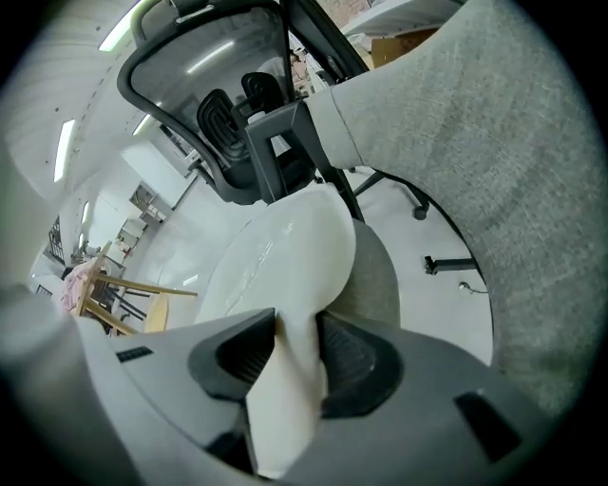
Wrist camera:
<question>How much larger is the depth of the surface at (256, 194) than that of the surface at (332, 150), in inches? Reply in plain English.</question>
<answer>Depth-wise, the surface at (256, 194) exceeds the surface at (332, 150) by 13.0 inches.</answer>
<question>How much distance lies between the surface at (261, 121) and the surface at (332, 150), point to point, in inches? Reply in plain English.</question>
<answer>The actual distance between the surface at (261, 121) and the surface at (332, 150) is close to 4.7 inches.</answer>
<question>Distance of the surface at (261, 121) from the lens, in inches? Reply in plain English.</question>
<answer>Along the camera's viewing axis, the surface at (261, 121) is 7.1 inches out.</answer>
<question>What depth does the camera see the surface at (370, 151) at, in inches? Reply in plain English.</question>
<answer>Seen from the camera, the surface at (370, 151) lies at a depth of 5.8 inches.</answer>
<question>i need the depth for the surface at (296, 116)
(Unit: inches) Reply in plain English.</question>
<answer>The z-distance from the camera to the surface at (296, 116) is 6.4 inches.</answer>
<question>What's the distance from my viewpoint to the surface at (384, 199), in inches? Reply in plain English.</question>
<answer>The surface at (384, 199) lies at roughly 28.6 inches from the camera.</answer>
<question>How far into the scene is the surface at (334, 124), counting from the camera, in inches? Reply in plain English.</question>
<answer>The camera is separated from the surface at (334, 124) by 5.9 inches.</answer>
